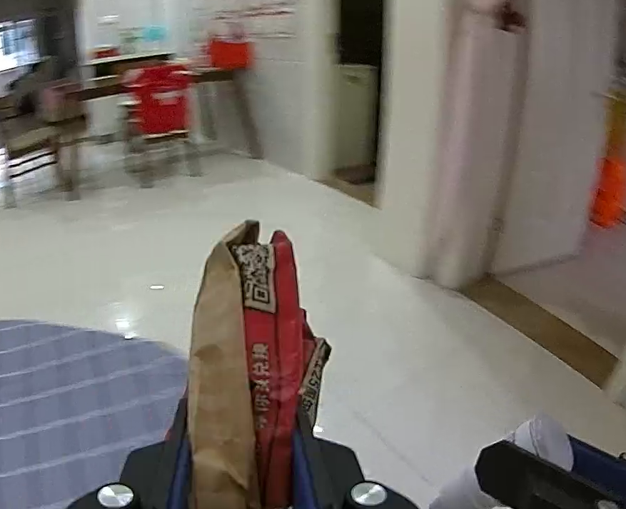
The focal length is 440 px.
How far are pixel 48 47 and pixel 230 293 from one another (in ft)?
17.187

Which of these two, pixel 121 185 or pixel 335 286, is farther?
pixel 121 185

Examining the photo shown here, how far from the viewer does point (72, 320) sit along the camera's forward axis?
4.676 ft

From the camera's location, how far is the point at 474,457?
1.040 m

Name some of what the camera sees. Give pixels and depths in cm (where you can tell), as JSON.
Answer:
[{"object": "doorway", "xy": [592, 165], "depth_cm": 193.3}, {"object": "white bottle", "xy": [540, 437]}]

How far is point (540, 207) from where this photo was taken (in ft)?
6.116

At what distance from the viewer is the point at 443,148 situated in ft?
5.110

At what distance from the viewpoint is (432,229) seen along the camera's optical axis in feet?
5.589

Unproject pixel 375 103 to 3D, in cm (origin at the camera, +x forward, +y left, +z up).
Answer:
(301.4, -46.8, 108.2)

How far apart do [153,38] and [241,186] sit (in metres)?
2.380

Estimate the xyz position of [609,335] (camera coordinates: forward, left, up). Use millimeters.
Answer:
(1569, -1308, -300)

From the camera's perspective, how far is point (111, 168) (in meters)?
3.087

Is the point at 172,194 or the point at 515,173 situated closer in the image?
the point at 515,173

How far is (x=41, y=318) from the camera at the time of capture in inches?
55.85

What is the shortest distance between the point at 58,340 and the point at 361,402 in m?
0.995

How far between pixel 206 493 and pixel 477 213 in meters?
1.754

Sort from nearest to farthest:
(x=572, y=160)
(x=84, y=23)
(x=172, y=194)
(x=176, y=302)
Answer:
(x=176, y=302)
(x=572, y=160)
(x=172, y=194)
(x=84, y=23)

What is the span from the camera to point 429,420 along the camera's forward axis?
1155 millimetres
